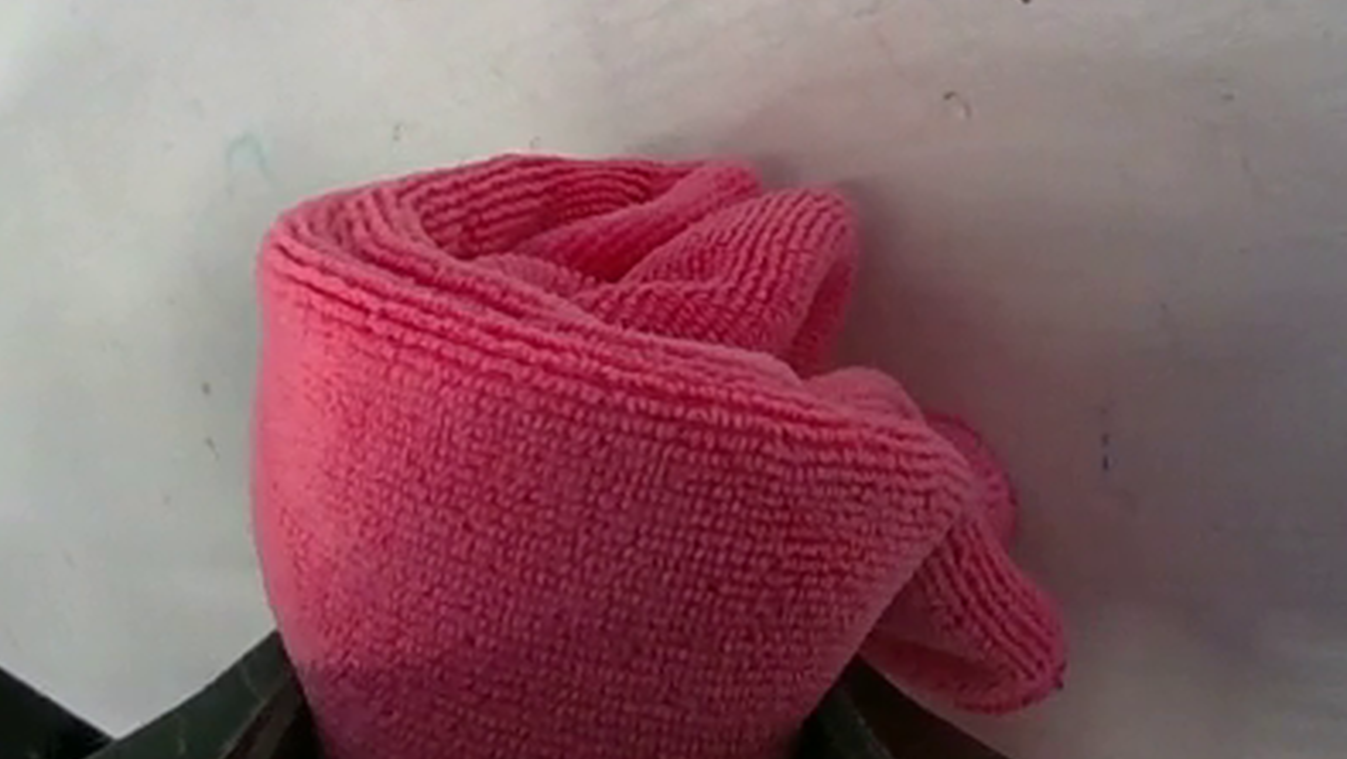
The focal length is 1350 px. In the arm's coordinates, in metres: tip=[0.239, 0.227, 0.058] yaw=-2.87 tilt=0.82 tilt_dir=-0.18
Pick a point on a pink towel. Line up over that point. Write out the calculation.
Pink towel: pixel (586, 528)
Going straight down, the gripper lands at: (817, 458)
Offset right in the picture ≈ 0.026 m, ignoring height (the point only appears left of the landing spot because of the viewpoint)
Offset up in the picture ≈ 0.036 m, ignoring height (the point only appears below the landing spot because of the viewpoint)
Picture right, in the arm's axes = (cos(yaw), sin(yaw)) = (cos(-2.87), sin(-2.87)) = (-0.963, -0.268)
Picture up, in the arm's axes = (-sin(yaw), cos(yaw)) = (0.268, -0.963)
Move = offset right × picture right + offset up × picture up = 0.026 × (-0.963, -0.268) + 0.036 × (0.268, -0.963) = (-0.015, -0.042) m
New position = tip + move = (0.239, 0.227) + (-0.015, -0.042) = (0.224, 0.185) m
Distance to move = √((-0.015)² + (-0.042)²) = 0.045 m
Lined up to begin with (within 0.02 m)? 0.045 ≥ 0.02, so no
